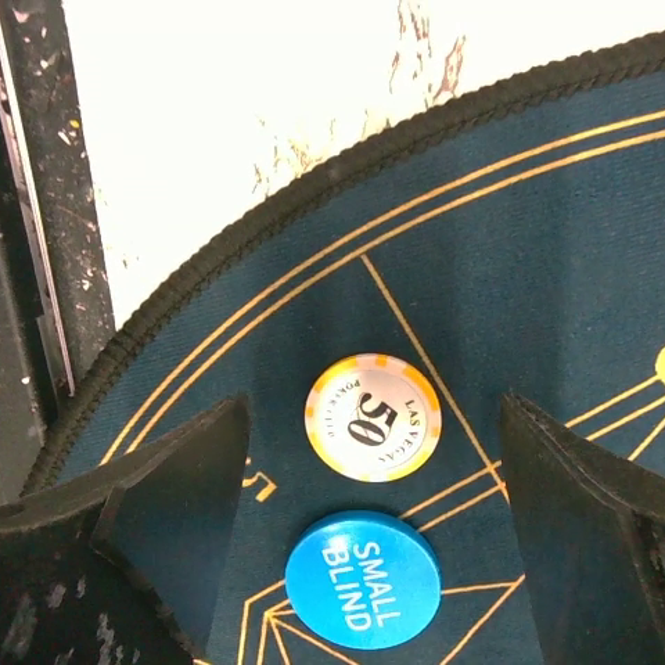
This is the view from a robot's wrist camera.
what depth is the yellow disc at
16.0 cm
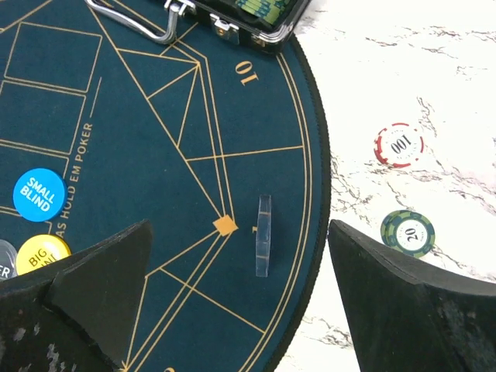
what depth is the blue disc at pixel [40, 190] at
28.4 cm
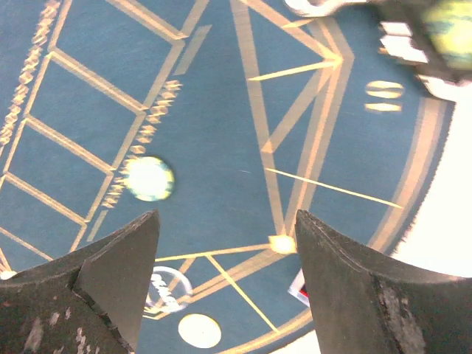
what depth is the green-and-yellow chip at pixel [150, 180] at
25.3 cm
